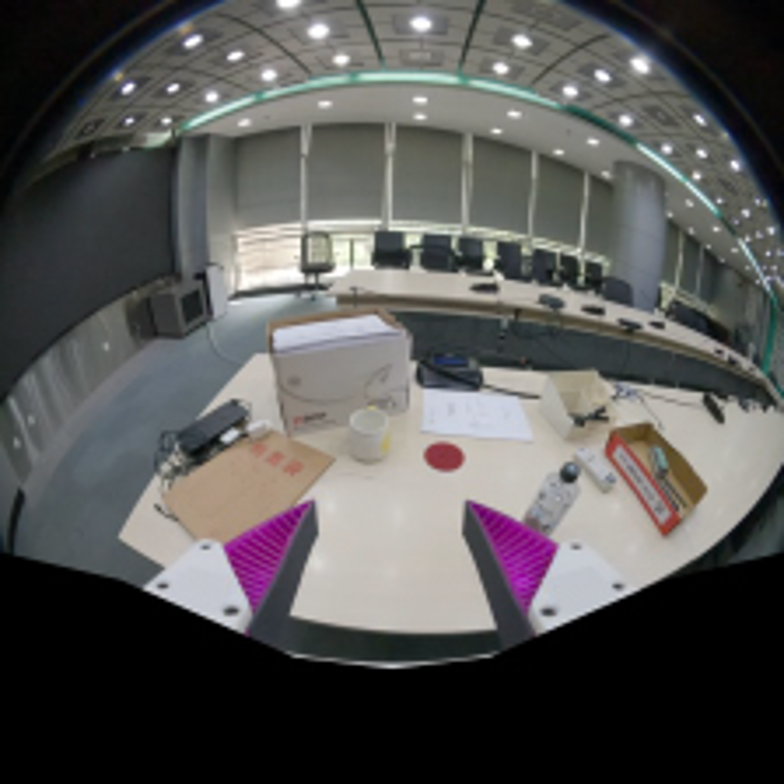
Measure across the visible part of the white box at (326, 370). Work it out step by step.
True size ≈ 30.9 cm
Edge pixels: (278, 378), (412, 356)
Size in pixels = √((412 − 278)² + (378 − 356)²) = 136 px
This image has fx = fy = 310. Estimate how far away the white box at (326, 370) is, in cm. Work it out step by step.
Depth = focal length × true size ÷ size in pixels = 310 × 30.9 ÷ 136 = 70.4 cm
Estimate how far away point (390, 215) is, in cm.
459.1
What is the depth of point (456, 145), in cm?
393.1
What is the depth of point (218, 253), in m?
3.91
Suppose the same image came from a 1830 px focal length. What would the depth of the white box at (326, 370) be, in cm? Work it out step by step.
Depth = focal length × true size ÷ size in pixels = 1830 × 30.9 ÷ 136 = 415.8 cm
